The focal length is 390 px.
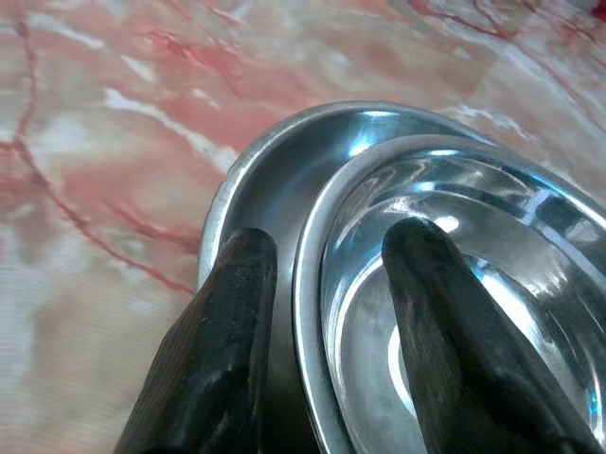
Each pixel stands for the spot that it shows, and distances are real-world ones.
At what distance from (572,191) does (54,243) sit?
191mm

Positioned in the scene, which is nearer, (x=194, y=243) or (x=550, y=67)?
(x=194, y=243)

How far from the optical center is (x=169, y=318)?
0.13 metres

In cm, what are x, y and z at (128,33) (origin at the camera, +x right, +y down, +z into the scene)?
(-9.8, -10.5, 20.9)

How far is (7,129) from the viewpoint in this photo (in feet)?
0.49

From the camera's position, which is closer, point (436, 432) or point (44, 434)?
point (436, 432)

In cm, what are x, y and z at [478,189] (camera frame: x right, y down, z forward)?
(6.8, -1.4, 15.1)

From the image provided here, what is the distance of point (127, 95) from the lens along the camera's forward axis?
0.18m

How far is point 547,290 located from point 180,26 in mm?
238

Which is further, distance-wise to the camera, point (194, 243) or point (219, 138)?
point (219, 138)

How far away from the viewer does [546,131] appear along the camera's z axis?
0.31m

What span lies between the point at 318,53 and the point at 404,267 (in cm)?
21.9

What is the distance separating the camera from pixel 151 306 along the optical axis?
0.13 metres

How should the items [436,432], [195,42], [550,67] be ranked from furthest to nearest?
[550,67], [195,42], [436,432]

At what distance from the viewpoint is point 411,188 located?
146mm

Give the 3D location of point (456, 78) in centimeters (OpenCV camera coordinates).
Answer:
(12.3, -11.9, 31.1)

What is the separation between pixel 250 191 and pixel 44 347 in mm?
79

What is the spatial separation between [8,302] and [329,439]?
0.345 feet

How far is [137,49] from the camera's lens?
0.20 metres

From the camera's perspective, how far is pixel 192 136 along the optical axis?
0.18 metres

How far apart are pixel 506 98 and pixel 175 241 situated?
0.988ft

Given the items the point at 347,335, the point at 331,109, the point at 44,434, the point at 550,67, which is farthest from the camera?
the point at 550,67

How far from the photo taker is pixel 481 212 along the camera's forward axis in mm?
156
